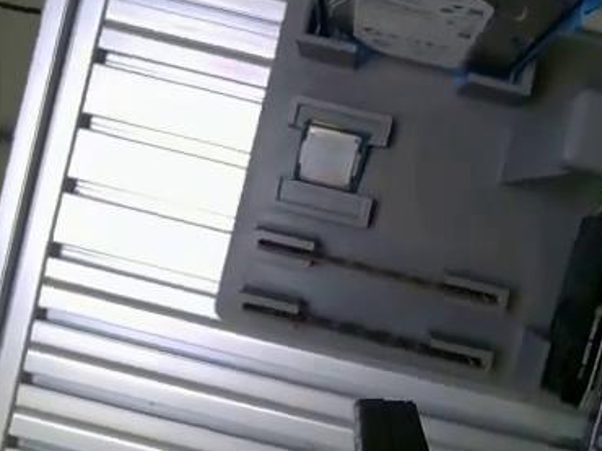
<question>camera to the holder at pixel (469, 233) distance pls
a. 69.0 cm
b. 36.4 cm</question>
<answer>b</answer>
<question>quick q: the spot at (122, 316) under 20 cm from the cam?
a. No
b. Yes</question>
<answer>a</answer>
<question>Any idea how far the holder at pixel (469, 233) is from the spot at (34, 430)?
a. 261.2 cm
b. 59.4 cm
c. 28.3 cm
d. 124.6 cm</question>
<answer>c</answer>
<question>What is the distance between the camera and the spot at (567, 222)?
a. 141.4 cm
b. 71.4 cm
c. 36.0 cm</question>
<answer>c</answer>
